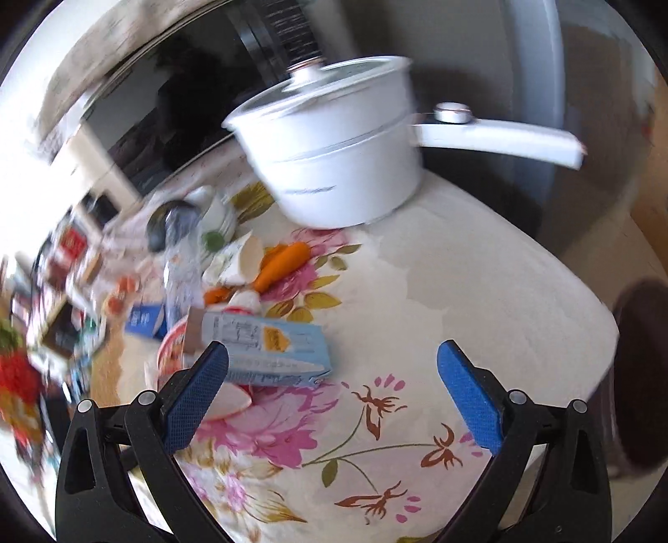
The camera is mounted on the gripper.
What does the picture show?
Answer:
A gripper is open over a cluttered table with a floral cover, which holds a white pot with a lid, a light-blue carton and other small items.
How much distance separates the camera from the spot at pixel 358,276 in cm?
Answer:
27.6 cm
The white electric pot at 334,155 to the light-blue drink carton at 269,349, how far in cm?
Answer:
18.5 cm
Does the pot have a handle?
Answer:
Yes, it has a long white handle.
